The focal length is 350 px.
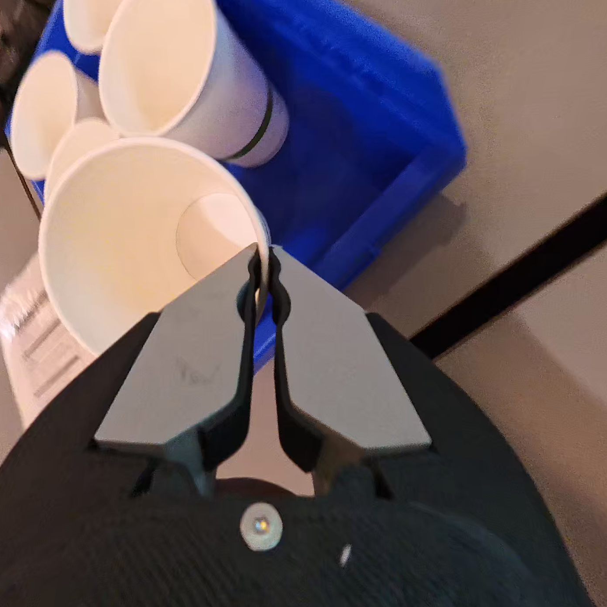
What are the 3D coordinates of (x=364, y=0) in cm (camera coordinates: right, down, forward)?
(4.1, -21.3, 24.0)

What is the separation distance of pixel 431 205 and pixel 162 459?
21.5 cm

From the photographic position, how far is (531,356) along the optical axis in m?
0.210

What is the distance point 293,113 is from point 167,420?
0.854ft

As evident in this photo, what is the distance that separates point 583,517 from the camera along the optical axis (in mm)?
204

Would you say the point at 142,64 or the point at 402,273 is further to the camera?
the point at 402,273

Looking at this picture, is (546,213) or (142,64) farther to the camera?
(546,213)

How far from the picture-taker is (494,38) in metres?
0.209

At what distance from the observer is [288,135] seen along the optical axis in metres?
0.266

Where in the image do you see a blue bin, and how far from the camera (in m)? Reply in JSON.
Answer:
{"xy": [368, 132], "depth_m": 0.239}

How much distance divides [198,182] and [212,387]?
10.0 cm

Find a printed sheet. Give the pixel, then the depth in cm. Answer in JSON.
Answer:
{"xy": [35, 351], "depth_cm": 44.0}

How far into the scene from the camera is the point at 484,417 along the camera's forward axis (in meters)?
0.075

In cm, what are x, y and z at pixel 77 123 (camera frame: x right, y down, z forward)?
(-14.7, -11.7, 20.6)

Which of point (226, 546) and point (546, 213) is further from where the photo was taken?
point (546, 213)

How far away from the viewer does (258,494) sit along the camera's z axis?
290mm

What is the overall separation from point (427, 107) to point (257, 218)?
97mm

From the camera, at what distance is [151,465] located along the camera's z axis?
61 mm

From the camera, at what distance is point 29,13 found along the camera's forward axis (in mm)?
1826

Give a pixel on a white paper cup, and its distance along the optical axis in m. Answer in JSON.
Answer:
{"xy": [126, 237], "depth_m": 0.149}
